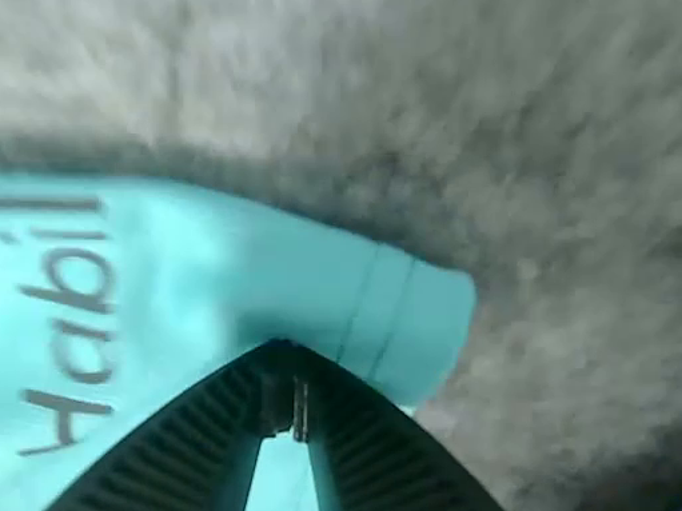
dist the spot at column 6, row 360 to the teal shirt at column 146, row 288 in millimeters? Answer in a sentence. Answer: The Euclidean distance from the spot at column 6, row 360 to the teal shirt at column 146, row 288 measures 39 mm.
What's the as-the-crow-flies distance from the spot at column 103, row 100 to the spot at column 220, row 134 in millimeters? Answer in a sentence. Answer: The segment joining the spot at column 103, row 100 and the spot at column 220, row 134 has a length of 19 mm.
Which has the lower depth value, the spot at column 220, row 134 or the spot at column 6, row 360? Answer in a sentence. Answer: Between the spot at column 220, row 134 and the spot at column 6, row 360, the one closer to the camera is the spot at column 220, row 134.
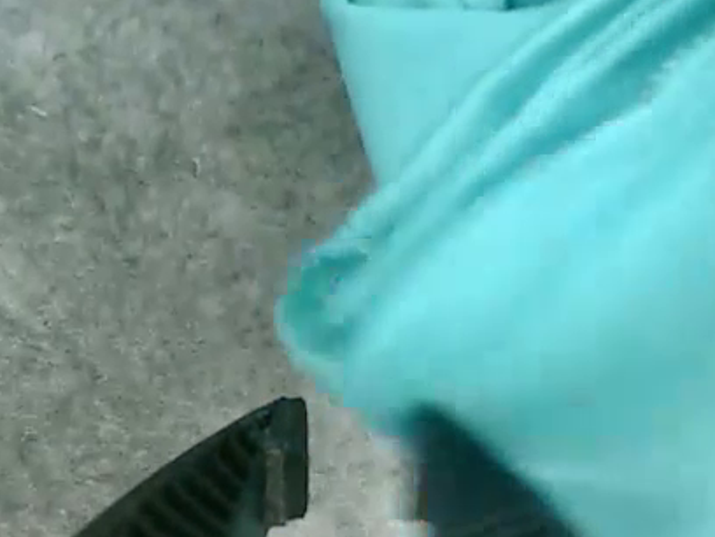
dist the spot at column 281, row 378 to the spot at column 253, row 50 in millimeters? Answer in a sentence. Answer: The Euclidean distance from the spot at column 281, row 378 to the spot at column 253, row 50 measures 70 mm.
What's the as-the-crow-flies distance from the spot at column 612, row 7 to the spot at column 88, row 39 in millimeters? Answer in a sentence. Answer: The segment joining the spot at column 612, row 7 and the spot at column 88, row 39 has a length of 88 mm.
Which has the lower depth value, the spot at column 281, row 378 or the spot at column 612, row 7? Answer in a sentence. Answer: Between the spot at column 281, row 378 and the spot at column 612, row 7, the one closer to the camera is the spot at column 612, row 7.
